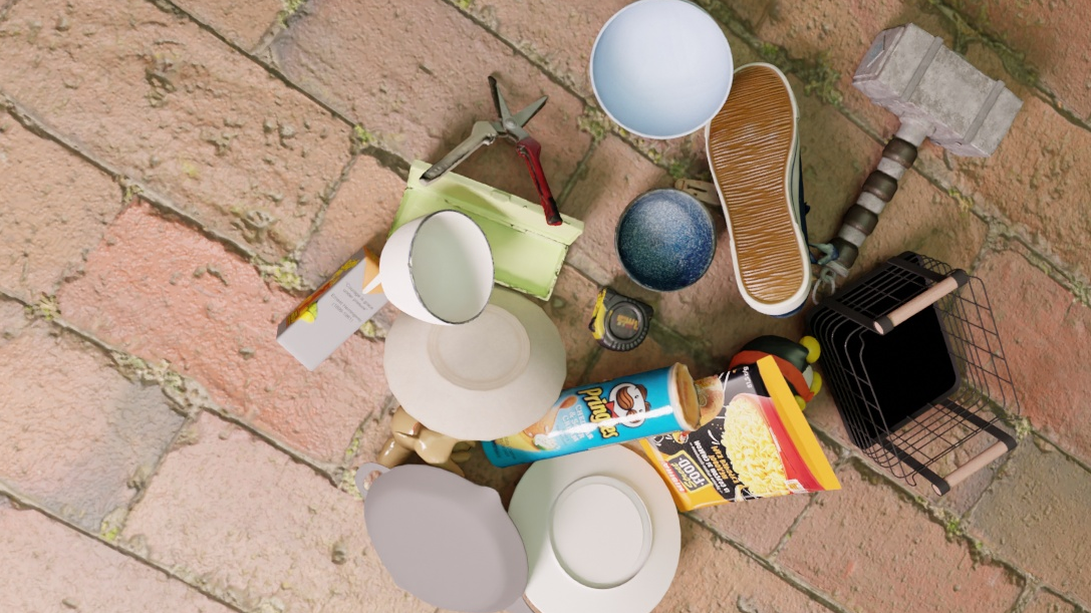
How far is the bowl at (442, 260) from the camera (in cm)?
91.8
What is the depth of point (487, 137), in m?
0.93
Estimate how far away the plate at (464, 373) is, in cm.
95.1
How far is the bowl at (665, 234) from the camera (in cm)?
101.9
